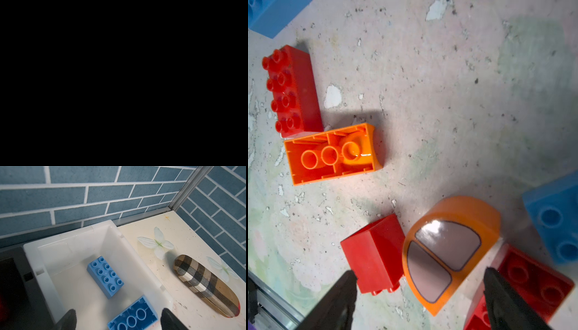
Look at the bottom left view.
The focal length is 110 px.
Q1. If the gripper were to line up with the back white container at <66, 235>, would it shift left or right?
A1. left

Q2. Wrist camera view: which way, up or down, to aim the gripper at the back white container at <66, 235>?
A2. up

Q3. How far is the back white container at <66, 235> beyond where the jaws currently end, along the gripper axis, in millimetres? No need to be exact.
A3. 72 mm

